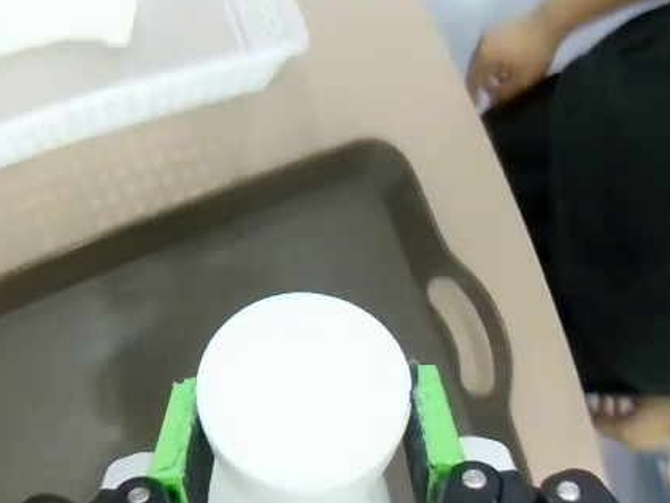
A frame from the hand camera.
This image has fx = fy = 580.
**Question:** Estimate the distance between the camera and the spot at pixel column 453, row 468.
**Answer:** 103 mm

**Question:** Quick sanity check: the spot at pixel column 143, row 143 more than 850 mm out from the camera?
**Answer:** no

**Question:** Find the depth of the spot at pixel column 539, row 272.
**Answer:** 417 mm

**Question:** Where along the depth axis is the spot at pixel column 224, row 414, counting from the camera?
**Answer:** 119 mm

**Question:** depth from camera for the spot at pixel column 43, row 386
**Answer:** 303 mm

